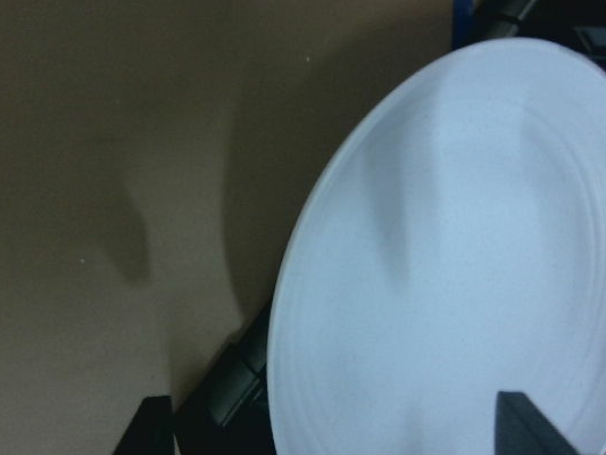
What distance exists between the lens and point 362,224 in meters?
0.187

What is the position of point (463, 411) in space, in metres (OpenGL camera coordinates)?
(0.072, -0.082, -0.240)

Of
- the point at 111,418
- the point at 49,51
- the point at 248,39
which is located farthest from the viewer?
the point at 111,418

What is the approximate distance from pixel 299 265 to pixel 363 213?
0.114 feet

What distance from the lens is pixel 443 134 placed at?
0.191 metres

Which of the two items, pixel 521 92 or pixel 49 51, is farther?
pixel 521 92

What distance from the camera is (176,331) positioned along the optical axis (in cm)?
20.2

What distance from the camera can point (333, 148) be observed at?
0.669 feet

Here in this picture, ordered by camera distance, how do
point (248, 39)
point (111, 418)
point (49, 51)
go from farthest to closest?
point (111, 418), point (248, 39), point (49, 51)

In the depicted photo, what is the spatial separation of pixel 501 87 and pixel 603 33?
3.4cm

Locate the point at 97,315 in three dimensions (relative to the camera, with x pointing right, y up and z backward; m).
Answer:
(-0.074, -0.032, -0.188)

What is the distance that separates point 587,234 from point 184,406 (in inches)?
7.54

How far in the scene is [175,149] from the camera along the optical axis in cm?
18.1

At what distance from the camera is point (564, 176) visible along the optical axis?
23.0cm

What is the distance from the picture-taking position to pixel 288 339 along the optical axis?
6.72 inches

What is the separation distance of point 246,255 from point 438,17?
0.119 meters

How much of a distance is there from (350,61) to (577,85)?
8.3 cm

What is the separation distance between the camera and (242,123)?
0.187 metres

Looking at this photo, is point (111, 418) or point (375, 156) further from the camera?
point (111, 418)

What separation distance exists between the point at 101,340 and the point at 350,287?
0.093 metres

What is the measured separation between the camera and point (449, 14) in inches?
8.17

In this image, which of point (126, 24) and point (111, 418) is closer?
point (126, 24)

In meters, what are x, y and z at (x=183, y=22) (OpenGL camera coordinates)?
(-0.039, 0.067, -0.171)
